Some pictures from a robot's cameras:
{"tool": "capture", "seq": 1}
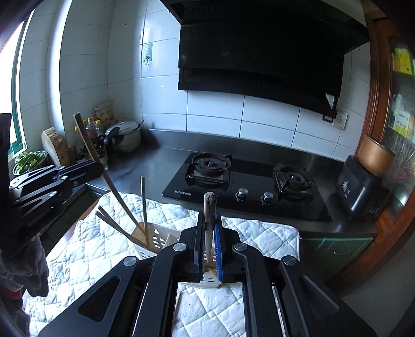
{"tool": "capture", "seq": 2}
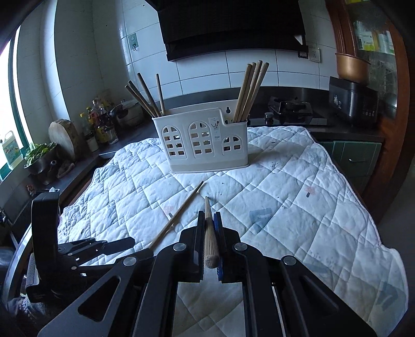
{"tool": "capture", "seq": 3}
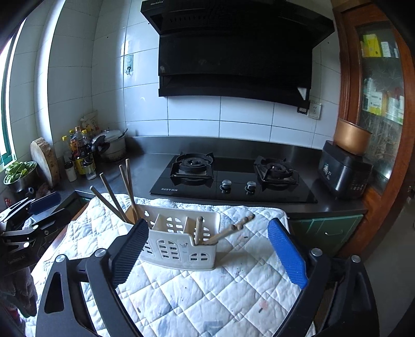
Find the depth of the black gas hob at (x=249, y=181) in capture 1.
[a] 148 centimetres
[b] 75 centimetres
b
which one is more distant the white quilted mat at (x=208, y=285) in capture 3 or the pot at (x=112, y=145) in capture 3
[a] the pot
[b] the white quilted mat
a
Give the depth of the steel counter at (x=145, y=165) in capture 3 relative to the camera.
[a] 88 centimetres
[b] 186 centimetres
a
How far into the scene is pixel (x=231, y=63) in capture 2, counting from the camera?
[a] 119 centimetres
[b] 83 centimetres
b
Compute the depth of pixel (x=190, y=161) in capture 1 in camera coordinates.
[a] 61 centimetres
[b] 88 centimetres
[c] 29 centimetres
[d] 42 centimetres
b
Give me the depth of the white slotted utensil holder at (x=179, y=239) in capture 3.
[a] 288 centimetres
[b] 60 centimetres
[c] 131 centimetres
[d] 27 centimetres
d
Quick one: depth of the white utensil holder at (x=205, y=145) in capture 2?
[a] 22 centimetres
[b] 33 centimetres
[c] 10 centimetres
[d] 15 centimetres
b
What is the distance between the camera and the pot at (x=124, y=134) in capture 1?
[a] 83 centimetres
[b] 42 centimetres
a
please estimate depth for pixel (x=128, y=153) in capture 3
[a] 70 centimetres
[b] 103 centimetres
b
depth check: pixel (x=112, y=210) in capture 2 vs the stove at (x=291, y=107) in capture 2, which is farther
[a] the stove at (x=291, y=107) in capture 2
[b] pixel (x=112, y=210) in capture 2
a
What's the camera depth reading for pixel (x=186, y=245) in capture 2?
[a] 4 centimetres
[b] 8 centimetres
b
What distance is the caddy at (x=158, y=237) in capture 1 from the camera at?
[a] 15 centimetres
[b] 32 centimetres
b
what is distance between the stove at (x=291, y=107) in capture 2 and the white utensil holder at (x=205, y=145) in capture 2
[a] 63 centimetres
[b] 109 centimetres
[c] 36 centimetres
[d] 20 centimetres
a
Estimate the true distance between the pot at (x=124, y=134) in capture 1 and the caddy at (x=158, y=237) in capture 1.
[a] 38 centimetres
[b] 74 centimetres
b
